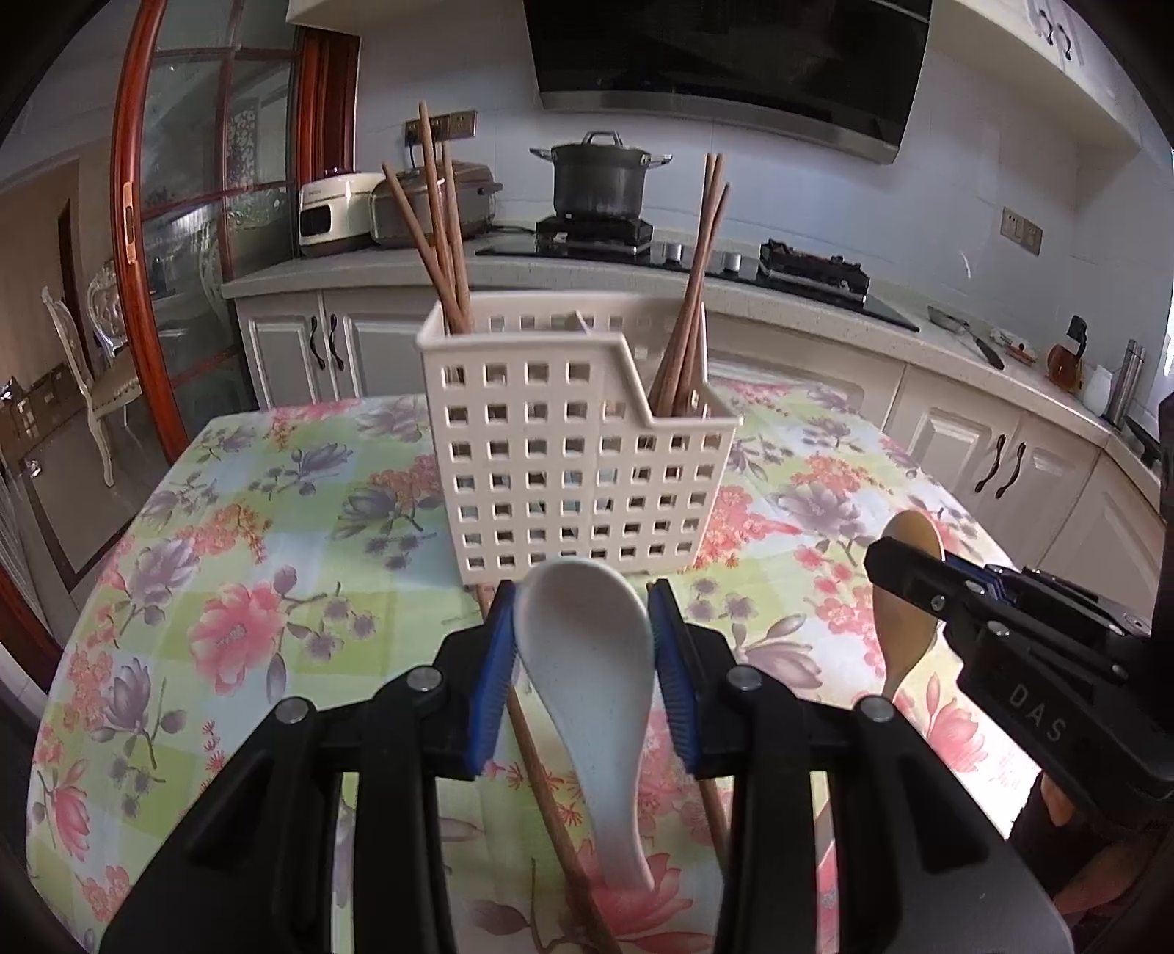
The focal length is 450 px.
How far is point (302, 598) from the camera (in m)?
0.233
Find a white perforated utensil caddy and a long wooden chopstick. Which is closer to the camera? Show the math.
White perforated utensil caddy: at (556, 459), depth ≈ 20.7 cm
Long wooden chopstick: at (569, 859), depth ≈ 13.7 cm
Depths: 13.7 < 20.7
Closer: long wooden chopstick
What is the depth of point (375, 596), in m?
0.243
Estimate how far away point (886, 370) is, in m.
0.598
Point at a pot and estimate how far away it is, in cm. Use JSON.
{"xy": [596, 180], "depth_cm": 74.4}
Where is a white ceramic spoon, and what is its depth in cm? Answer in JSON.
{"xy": [580, 624], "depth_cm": 11.4}
